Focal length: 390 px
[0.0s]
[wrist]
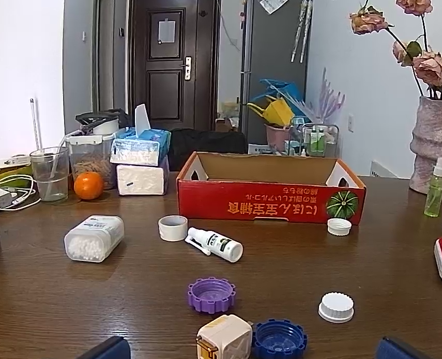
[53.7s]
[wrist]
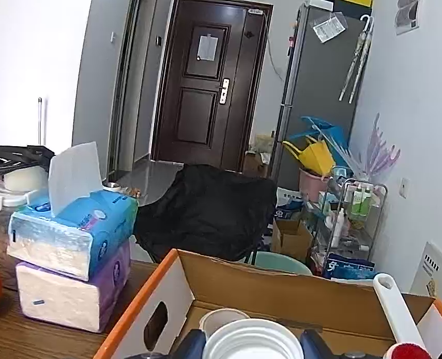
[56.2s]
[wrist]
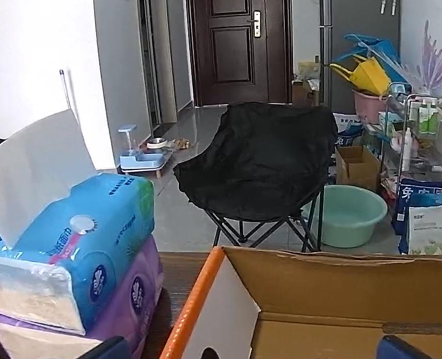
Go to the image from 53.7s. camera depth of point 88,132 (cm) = 284.6
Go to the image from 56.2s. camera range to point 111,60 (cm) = 253.6
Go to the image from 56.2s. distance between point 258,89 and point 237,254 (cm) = 429.1
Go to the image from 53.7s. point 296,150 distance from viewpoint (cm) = 267.3
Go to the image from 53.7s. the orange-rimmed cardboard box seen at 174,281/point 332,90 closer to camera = orange-rimmed cardboard box seen at 174,281
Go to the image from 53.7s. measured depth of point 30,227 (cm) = 34.8
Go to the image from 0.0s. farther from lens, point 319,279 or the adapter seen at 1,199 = adapter seen at 1,199
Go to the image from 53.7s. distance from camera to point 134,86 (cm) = 385.6
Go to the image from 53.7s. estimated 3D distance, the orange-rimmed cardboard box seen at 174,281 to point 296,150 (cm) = 236.2
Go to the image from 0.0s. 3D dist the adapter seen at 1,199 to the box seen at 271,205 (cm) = 54.9
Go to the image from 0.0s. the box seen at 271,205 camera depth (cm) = 65.3
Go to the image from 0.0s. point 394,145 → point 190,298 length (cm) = 147.5
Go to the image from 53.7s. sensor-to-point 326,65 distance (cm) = 277.2
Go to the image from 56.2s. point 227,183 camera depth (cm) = 142.7
